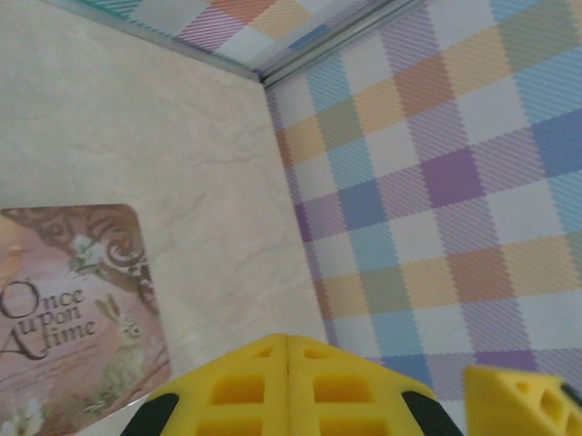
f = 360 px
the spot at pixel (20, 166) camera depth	14.1in
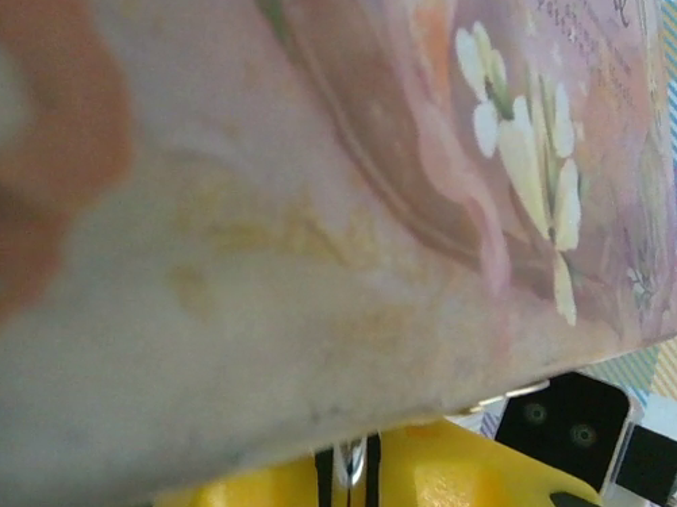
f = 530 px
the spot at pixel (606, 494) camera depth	7.3in
